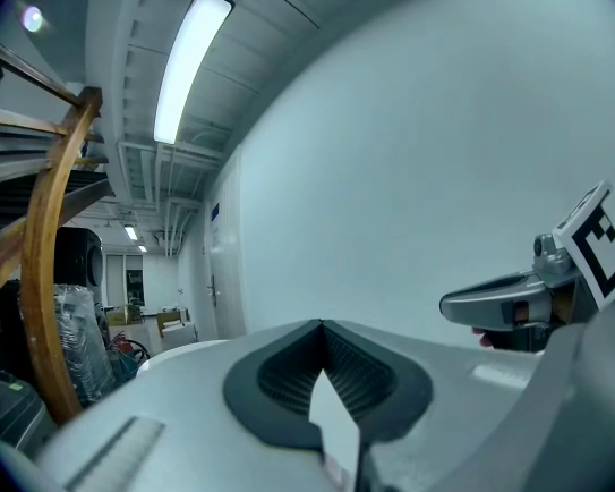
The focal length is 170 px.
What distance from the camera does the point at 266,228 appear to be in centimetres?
85.9

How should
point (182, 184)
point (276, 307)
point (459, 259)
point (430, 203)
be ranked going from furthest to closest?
point (182, 184) → point (276, 307) → point (430, 203) → point (459, 259)

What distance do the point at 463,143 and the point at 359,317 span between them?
556 mm

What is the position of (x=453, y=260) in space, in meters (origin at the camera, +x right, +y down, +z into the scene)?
(0.332, 0.036, 0.313)

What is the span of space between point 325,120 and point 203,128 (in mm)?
1454

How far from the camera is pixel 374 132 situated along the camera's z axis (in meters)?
0.439

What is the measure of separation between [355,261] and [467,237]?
0.306 m

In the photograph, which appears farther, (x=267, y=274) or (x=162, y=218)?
(x=162, y=218)

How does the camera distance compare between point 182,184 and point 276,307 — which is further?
point 182,184

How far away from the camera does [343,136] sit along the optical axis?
52.0cm

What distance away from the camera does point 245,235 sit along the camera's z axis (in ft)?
3.430

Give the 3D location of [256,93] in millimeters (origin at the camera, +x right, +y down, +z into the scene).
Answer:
(-439, -1239, 1076)

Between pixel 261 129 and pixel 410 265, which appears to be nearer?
pixel 410 265

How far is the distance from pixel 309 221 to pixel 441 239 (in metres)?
0.440

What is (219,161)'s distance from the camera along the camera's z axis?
1.581 meters

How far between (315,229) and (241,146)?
1048 millimetres

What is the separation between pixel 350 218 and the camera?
1.685 feet

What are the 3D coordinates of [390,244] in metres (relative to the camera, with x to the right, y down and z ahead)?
(0.221, -0.003, 0.425)

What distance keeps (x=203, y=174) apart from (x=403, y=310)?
2.402 meters

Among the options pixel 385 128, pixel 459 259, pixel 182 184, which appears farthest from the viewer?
pixel 182 184

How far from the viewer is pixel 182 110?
0.817 m

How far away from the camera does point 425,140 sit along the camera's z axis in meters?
0.337

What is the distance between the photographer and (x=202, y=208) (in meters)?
2.102
